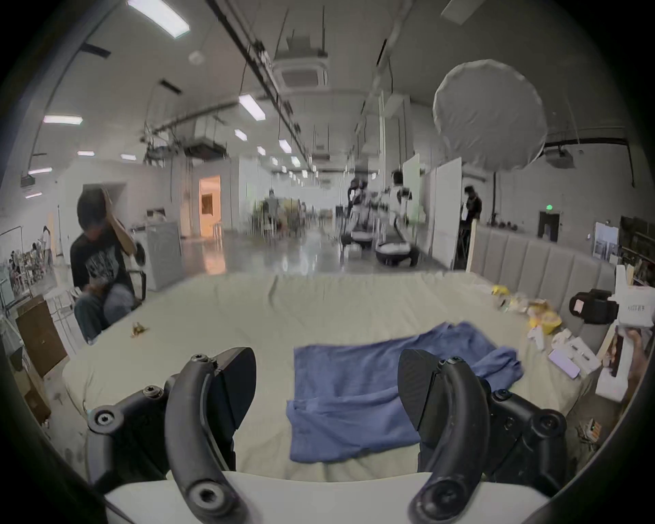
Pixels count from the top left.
How far away from the viewer does the spot at (428, 138) sit? I need it in metres.
5.46 meters
Which one is closer up, the spot at (324, 98) or the spot at (198, 201)?
the spot at (324, 98)
how far the spot at (362, 419) from the spot at (198, 201)
I need it in metres.
8.26 meters
